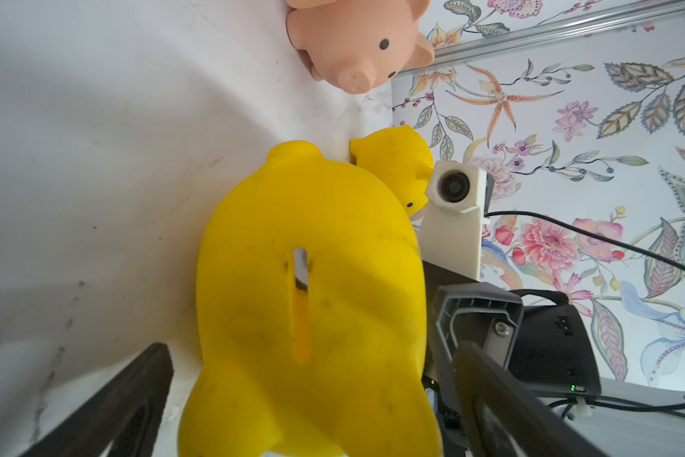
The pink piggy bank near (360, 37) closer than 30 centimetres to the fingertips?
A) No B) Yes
B

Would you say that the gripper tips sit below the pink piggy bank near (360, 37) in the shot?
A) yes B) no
A

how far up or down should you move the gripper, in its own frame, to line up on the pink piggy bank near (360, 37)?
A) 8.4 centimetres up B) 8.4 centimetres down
A

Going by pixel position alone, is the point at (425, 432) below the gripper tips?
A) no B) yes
B

